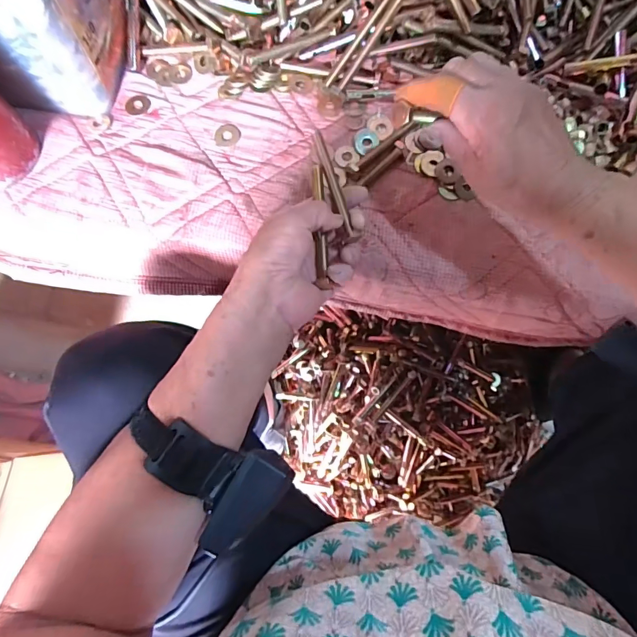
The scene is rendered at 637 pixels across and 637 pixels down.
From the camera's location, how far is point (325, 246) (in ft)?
1.111

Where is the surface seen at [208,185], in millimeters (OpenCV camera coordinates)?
(-105, -127, 391)

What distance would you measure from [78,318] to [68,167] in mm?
555

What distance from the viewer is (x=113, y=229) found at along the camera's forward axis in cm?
38.6

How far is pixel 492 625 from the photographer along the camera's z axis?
9.58 inches

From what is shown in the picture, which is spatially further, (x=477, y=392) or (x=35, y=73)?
(x=477, y=392)

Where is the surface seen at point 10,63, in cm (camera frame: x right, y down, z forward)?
(-27.1, -22.3, 35.8)

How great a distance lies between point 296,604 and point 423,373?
410 millimetres

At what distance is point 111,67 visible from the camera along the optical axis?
0.411 metres

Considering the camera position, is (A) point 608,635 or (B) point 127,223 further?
(B) point 127,223

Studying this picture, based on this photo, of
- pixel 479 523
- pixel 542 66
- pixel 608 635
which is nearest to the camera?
pixel 608 635

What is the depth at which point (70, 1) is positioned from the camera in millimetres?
330

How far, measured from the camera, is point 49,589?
0.775 ft

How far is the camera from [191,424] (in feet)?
0.872

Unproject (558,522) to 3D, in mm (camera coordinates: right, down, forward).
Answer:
(249, 211, 423)

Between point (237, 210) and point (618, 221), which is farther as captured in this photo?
point (237, 210)

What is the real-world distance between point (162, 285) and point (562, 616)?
42.7cm

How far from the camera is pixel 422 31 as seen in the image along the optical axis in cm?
39.3

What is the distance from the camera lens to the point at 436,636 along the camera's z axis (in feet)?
0.818

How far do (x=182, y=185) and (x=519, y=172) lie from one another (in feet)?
0.941

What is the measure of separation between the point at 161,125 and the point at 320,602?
437mm

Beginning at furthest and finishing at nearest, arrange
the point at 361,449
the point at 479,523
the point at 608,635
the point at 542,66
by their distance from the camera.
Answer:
the point at 361,449
the point at 542,66
the point at 479,523
the point at 608,635

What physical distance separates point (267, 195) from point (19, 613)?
1.145ft
